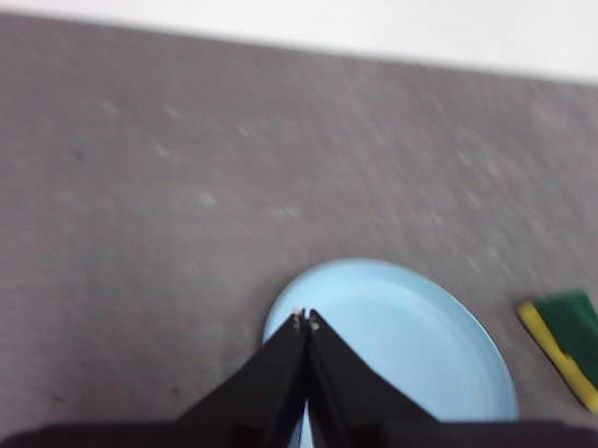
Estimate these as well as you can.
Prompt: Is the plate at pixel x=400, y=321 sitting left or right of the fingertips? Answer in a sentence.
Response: The side of the gripper that the plate is on is the right.

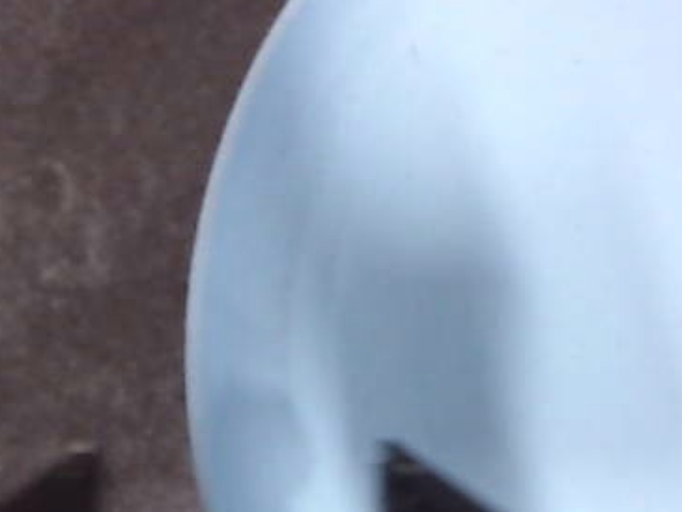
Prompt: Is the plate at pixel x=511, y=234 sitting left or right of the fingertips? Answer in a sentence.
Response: The side of the gripper that the plate is on is the right.

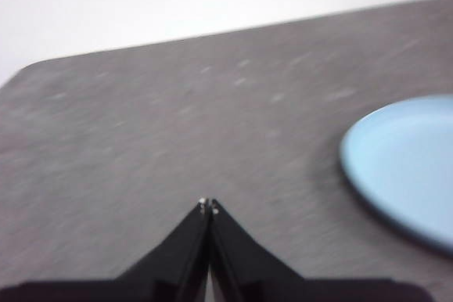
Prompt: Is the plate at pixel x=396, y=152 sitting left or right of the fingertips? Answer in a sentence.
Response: The side of the gripper that the plate is on is the right.

